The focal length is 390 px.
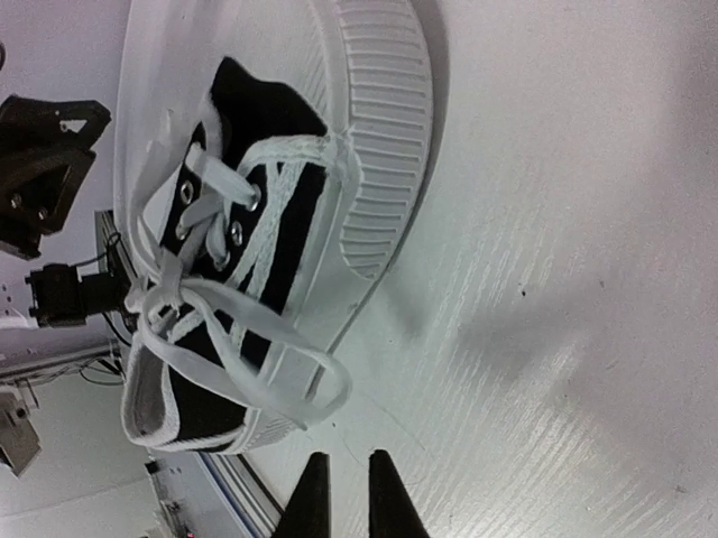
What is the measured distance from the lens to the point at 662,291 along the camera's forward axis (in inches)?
2.85

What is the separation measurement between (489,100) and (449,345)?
7.9 centimetres

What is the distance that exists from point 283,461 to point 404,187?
0.206 meters

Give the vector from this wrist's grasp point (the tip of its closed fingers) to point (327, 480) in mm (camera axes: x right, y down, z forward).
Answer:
(-8, -2, -13)

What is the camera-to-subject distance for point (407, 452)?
0.480ft

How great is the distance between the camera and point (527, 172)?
95mm

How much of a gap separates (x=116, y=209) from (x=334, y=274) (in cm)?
63.8

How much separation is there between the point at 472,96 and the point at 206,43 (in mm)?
222

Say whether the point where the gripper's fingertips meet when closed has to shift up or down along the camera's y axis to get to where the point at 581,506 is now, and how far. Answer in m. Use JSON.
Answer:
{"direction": "down", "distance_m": 0.023}

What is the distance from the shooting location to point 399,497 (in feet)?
0.230

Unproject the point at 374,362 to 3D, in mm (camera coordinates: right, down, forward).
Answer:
(9, 37, 153)

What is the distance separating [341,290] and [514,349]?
5.9 centimetres

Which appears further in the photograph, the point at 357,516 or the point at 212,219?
the point at 357,516

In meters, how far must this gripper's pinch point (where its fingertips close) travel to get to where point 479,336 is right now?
0.053

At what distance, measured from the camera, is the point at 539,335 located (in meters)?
0.100

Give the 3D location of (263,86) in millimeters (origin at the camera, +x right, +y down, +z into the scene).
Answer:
(-28, -59, 113)

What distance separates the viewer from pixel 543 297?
9.8 cm

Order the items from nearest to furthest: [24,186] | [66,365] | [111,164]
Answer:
1. [24,186]
2. [111,164]
3. [66,365]

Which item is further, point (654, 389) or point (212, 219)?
point (212, 219)

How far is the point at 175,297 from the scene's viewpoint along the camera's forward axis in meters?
0.128

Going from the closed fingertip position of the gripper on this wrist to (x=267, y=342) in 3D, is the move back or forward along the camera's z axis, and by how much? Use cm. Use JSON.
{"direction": "forward", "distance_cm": 4.1}

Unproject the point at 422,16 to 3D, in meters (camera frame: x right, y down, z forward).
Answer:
(0.024, -0.085, 0.108)

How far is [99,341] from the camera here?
0.715 meters

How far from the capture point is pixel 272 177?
0.360 feet

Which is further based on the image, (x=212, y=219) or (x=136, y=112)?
(x=136, y=112)

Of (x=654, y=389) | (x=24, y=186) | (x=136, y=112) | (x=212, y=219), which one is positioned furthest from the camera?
(x=136, y=112)

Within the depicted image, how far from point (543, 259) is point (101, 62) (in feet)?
2.260
